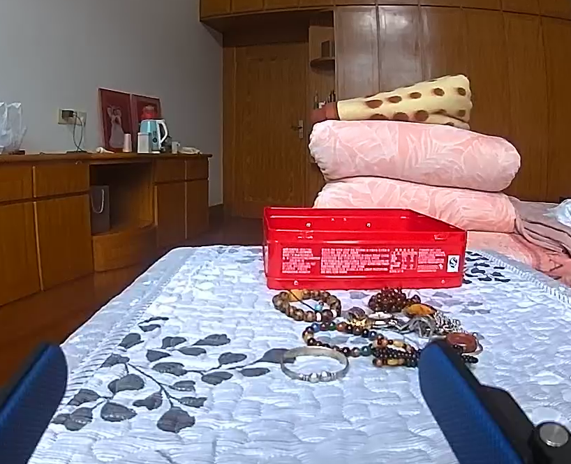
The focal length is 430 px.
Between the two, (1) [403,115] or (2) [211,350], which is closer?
(2) [211,350]

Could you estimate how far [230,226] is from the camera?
3833mm

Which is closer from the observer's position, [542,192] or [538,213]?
[538,213]

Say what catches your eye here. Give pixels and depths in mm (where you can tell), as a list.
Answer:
- wooden sideboard [47,221]: 1666 mm
- silver bangle [313,365]
- open red tin box [364,248]: 482 mm

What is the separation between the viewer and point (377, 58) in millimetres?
3511

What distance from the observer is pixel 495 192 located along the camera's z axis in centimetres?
121.5

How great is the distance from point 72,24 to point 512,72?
11.386ft

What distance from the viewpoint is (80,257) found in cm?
189.7

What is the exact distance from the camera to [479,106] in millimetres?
3351

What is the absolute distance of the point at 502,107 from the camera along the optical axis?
3.294 meters

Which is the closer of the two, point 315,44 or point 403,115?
point 403,115

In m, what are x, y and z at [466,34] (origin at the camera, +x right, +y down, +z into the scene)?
(1.632, -1.713, 3.266)

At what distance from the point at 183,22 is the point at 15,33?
204.8cm

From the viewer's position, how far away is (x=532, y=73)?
3.161 metres

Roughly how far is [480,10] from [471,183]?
9.689 ft

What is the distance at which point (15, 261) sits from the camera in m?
1.498

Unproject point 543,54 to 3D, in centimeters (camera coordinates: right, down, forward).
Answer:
(234.3, -155.4, 309.9)

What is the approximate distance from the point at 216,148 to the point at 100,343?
14.031 ft
